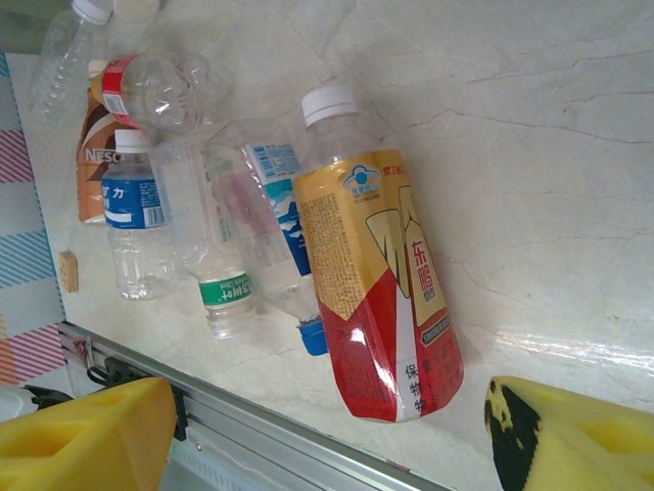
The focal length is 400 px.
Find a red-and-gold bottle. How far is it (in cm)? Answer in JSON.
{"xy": [378, 297], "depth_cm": 20.0}
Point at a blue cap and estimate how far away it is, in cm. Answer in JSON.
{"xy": [314, 338], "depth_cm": 26.6}
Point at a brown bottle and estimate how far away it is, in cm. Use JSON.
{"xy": [92, 169], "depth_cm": 39.4}
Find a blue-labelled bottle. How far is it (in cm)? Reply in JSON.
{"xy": [133, 220], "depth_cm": 36.4}
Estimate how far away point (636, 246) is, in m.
0.181
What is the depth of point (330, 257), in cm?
21.0
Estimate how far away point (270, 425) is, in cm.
38.7
